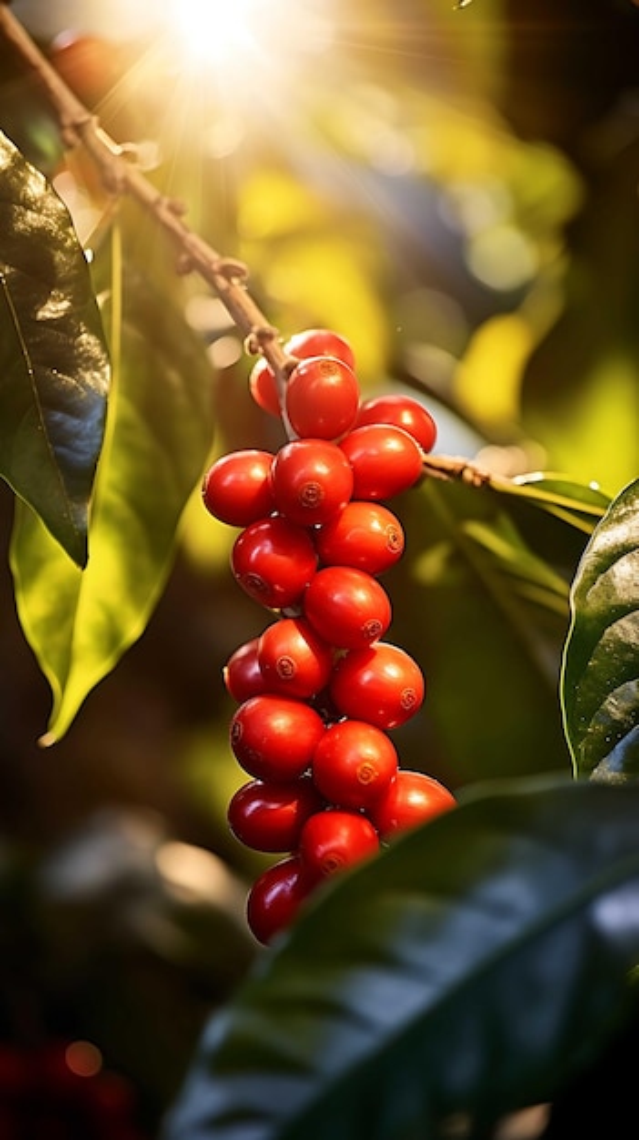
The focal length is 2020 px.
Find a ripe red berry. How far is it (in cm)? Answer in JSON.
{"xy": [275, 736], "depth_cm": 31.4}
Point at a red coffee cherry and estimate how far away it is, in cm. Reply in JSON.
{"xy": [272, 813], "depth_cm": 31.9}
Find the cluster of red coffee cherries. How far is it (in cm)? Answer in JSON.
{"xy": [323, 625], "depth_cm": 32.2}
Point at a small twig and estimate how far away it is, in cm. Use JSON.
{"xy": [459, 472], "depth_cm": 37.0}
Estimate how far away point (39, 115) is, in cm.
42.5
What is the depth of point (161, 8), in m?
0.499
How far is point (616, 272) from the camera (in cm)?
54.5
